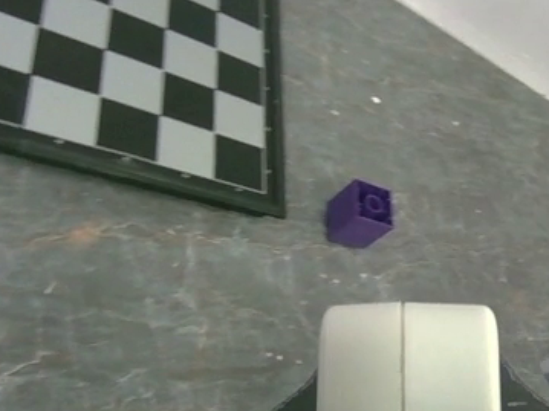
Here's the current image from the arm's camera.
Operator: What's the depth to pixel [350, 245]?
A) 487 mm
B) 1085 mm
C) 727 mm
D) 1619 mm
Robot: A
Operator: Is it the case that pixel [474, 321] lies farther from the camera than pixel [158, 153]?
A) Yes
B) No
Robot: B
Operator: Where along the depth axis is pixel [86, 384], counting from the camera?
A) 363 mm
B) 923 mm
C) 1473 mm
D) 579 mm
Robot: A
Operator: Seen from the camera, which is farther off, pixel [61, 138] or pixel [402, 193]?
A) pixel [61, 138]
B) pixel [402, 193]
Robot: B
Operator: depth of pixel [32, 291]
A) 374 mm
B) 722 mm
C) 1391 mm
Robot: A
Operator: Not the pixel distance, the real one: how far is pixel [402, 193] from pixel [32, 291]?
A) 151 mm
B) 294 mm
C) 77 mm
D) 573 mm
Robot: B
